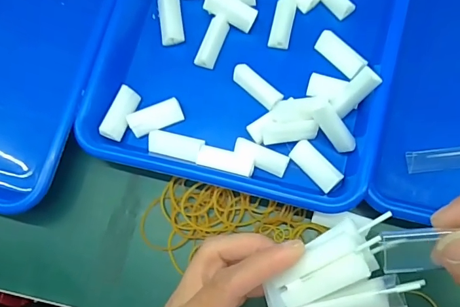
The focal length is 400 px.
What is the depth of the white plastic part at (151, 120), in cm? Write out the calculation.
Endpoints: (129, 127), (181, 107)
True size ≈ 4.9 cm
Apparent size = sqrt((181 - 129)^2 + (127 - 107)^2) = 56 px
Depth = focal length * true size / apparent size = 400 * 4.9 / 56 = 35.0 cm
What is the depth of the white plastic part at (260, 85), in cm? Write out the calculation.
Endpoints: (234, 68), (276, 103)
True size ≈ 4.8 cm
Apparent size = sqrt((276 - 234)^2 + (103 - 68)^2) = 55 px
Depth = focal length * true size / apparent size = 400 * 4.8 / 55 = 34.9 cm
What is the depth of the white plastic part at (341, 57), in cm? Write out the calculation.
Endpoints: (319, 36), (359, 71)
True size ≈ 4.7 cm
Apparent size = sqrt((359 - 319)^2 + (71 - 36)^2) = 53 px
Depth = focal length * true size / apparent size = 400 * 4.7 / 53 = 35.5 cm
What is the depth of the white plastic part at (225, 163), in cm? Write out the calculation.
Endpoints: (198, 153), (253, 168)
True size ≈ 4.9 cm
Apparent size = sqrt((253 - 198)^2 + (168 - 153)^2) = 57 px
Depth = focal length * true size / apparent size = 400 * 4.9 / 57 = 34.4 cm
